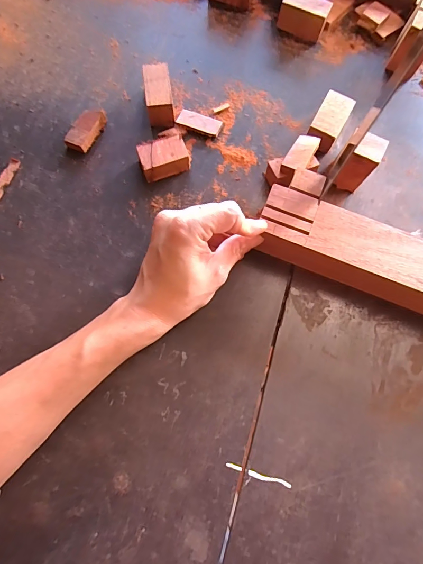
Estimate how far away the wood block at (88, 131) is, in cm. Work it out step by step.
Edges: (101, 109), (72, 149)
Real size ≈ 5.4 cm
Size in pixels = sqrt((101 - 72)^2 + (149 - 109)^2) = 49 px
Focal length ≈ 350 px
Depth = focal length * real size / size in pixels = 350 * 5.4 / 49 = 38.6 cm
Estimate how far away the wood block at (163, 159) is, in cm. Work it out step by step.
Edges: (140, 165), (188, 150)
Real size ≈ 5.3 cm
Size in pixels = sqrt((188 - 140)^2 + (165 - 150)^2) = 50 px
Depth = focal length * real size / size in pixels = 350 * 5.3 / 50 = 37.1 cm
